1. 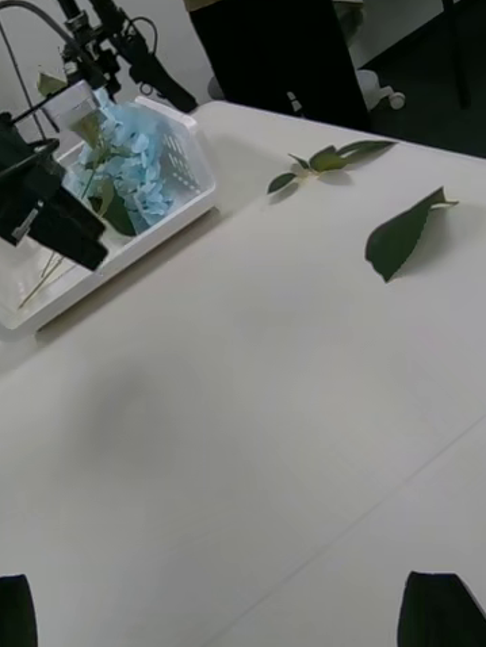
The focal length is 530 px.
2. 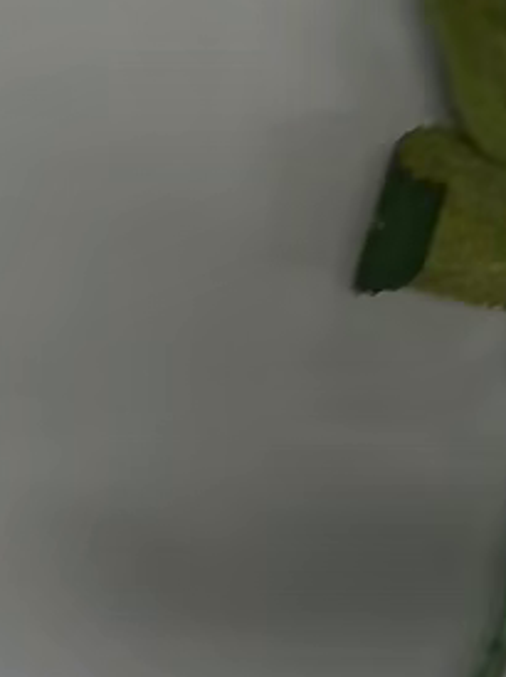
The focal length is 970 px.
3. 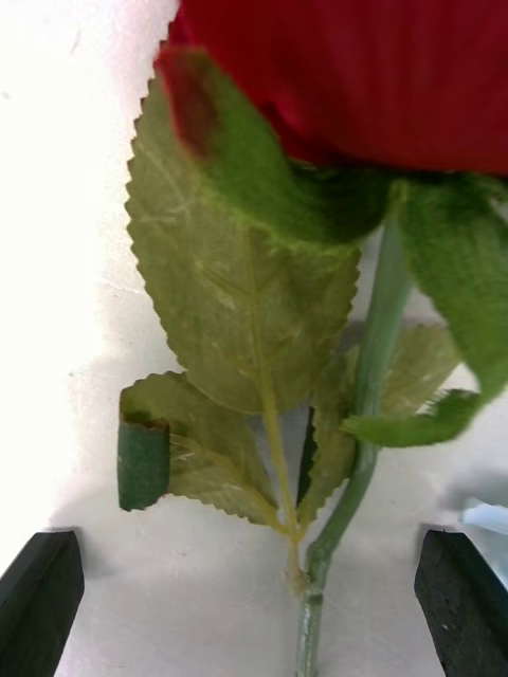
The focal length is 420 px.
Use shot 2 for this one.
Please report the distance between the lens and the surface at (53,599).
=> 203 mm
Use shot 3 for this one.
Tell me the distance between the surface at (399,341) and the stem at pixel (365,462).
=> 29 mm
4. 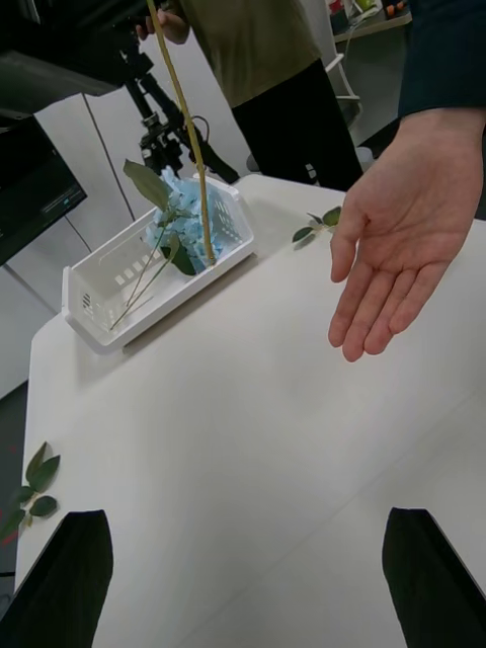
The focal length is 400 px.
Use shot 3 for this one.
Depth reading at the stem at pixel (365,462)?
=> 95 mm
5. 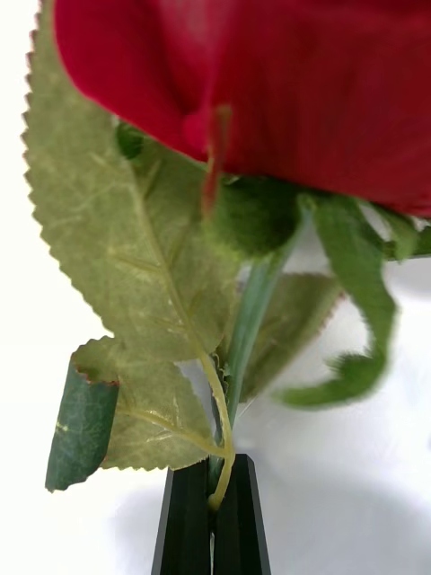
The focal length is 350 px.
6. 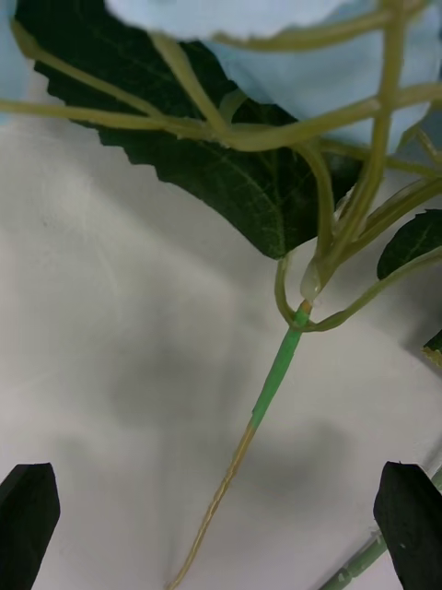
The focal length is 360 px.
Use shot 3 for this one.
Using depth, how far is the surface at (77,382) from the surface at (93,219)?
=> 35 mm
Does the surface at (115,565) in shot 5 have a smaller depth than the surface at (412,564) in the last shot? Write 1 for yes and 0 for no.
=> 0
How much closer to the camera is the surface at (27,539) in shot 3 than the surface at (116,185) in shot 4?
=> 2069 mm
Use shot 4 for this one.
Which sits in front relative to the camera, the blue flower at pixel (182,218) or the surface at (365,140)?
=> The blue flower at pixel (182,218)
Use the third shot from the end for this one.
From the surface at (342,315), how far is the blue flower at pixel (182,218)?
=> 563 mm
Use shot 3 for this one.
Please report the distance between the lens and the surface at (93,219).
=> 80 mm
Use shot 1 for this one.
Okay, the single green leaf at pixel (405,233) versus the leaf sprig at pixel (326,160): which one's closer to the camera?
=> The single green leaf
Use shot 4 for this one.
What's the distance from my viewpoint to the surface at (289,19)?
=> 1045 mm
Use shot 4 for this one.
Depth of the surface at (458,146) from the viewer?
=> 246 mm
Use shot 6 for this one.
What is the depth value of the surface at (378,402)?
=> 137 mm
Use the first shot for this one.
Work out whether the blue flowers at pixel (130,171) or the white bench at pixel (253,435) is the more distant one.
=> The blue flowers
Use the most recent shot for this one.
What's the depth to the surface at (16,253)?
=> 102 mm
